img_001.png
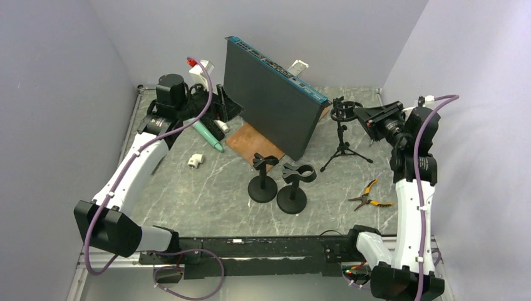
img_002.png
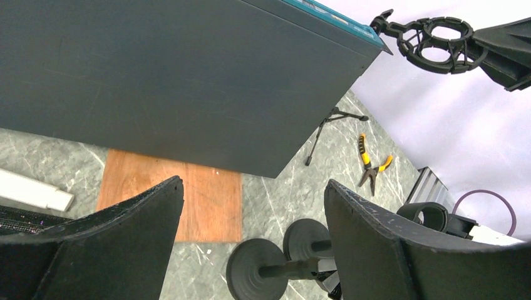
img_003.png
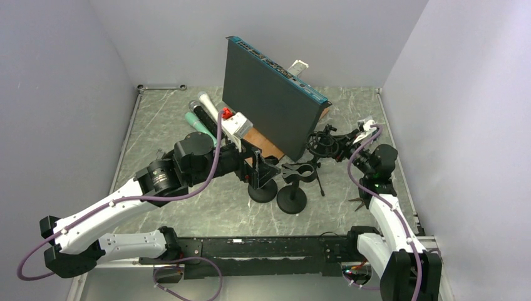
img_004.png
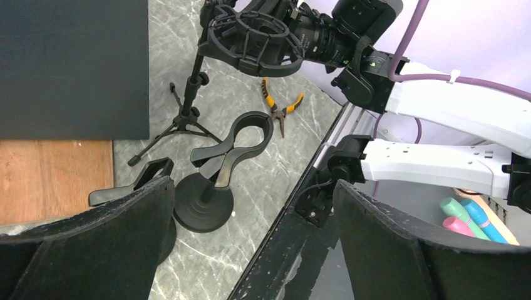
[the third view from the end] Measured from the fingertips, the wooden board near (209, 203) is 13 inches away.
